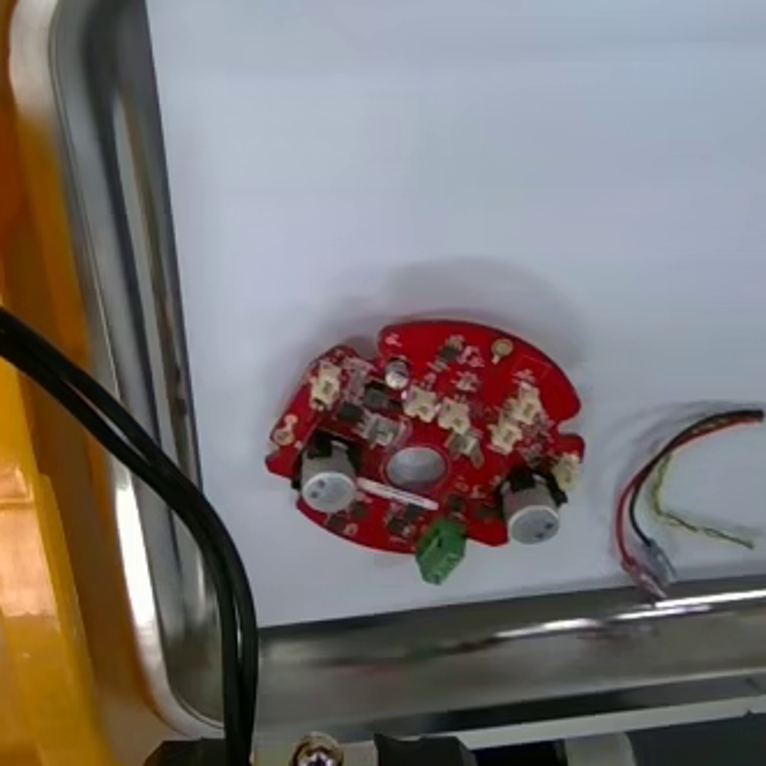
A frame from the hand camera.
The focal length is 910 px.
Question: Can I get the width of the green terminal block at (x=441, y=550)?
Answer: about 18 millimeters

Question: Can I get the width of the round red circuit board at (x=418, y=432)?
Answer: about 92 millimeters

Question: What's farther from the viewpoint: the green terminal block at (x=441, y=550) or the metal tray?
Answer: the green terminal block

